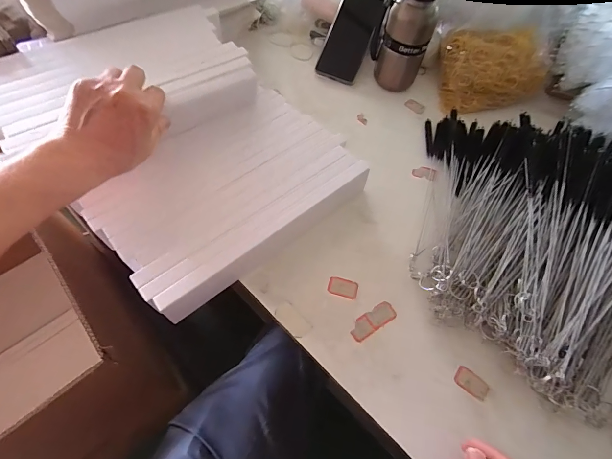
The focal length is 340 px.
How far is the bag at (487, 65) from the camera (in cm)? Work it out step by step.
Edges: (439, 71), (548, 71)
Actual span ≈ 19.0 cm
Span in the image = 548 - 439 = 109 px
Depth = focal length × actual span / span in the image = 340 × 19.0 / 109 = 59.3 cm
